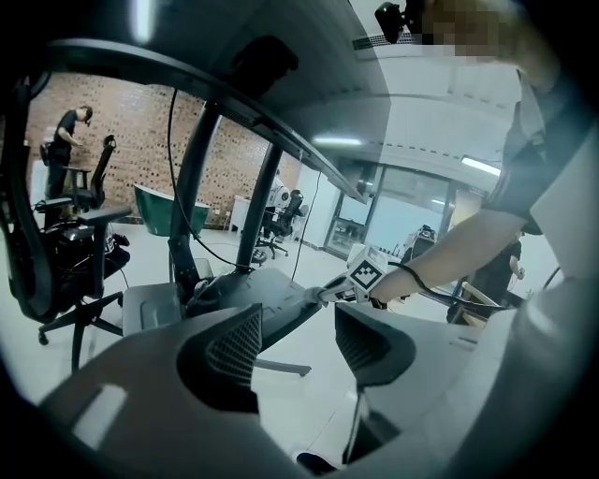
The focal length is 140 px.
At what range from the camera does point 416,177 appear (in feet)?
8.797

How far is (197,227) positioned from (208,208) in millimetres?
399

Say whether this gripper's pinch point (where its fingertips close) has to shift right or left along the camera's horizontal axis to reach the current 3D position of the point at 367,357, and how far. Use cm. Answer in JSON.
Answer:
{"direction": "right", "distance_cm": 2.6}

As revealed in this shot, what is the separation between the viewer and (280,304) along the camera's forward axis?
358 millimetres

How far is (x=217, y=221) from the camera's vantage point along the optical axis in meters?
2.794

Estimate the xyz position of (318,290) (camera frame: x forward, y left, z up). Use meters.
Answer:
(0.381, -0.052, -0.153)

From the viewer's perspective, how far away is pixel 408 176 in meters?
2.783

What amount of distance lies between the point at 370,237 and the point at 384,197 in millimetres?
1032

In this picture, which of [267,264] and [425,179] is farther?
[425,179]

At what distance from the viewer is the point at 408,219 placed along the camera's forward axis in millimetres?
2793

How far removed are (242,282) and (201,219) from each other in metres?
2.383

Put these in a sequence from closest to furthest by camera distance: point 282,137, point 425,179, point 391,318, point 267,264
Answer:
point 391,318
point 282,137
point 267,264
point 425,179

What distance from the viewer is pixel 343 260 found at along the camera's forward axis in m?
3.440

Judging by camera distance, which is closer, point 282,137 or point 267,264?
point 282,137

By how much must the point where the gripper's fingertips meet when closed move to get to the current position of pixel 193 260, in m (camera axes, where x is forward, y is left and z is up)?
(0.124, 0.214, 0.006)

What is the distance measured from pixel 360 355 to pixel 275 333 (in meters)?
0.266

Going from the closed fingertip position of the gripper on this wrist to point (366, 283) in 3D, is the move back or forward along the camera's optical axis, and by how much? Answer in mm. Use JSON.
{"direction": "forward", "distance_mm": 176}

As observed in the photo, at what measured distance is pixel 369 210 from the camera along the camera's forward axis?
128.95 inches

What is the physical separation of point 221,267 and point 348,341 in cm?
178.1

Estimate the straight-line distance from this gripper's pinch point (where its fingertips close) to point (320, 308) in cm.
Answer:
34.5

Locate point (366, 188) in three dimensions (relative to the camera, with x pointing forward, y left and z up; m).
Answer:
(0.652, -0.331, 0.238)

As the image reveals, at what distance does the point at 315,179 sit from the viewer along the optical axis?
362.0 centimetres

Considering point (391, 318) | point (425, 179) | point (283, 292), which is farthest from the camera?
point (425, 179)

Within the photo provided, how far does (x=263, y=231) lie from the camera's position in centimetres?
266.0

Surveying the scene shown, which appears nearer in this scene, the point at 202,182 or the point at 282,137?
the point at 282,137

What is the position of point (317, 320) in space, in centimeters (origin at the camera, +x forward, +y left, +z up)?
(122.3, -16.8, -80.3)

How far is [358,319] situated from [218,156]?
3203 mm
